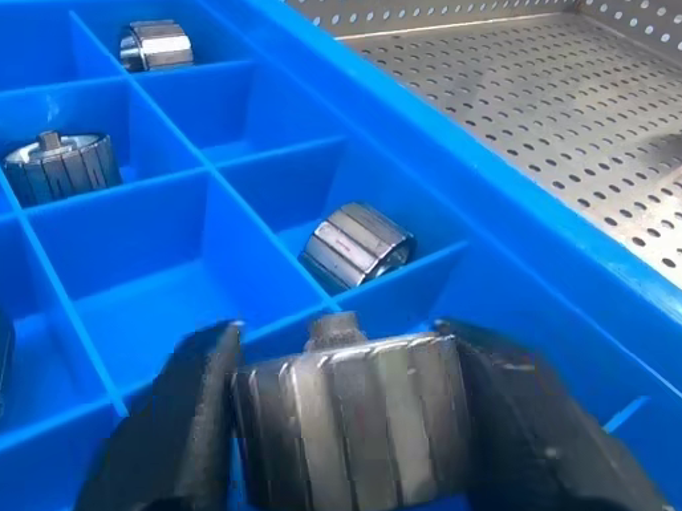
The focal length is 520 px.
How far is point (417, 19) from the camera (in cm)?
38.8
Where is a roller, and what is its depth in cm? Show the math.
Position in the image: (350, 420)
Edge pixels: (238, 430), (465, 399)
Apparent size = sqrt((465 - 238)^2 + (430 - 399)^2) = 229 px
True size ≈ 3.7 cm
Distance = focal length * true size / apparent size = 520 * 3.7 / 229 = 8.4 cm
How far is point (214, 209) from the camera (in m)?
0.153
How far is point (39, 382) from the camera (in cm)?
13.1
